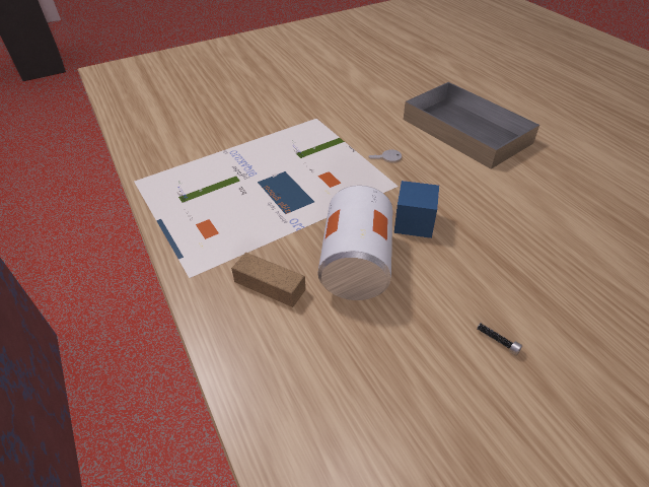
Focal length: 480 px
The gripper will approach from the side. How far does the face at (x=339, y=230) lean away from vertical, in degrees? 59
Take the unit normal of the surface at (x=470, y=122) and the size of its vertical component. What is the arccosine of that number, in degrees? 0
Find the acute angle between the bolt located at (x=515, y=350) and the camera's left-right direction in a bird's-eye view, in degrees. 42
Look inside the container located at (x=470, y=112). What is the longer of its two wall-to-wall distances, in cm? 16.7
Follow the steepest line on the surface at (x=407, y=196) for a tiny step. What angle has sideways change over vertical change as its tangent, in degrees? 90
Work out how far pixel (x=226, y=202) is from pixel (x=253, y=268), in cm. 15.0
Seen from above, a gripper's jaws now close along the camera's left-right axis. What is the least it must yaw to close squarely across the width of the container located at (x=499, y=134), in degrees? 37
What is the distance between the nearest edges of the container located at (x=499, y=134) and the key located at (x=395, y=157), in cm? 7.2
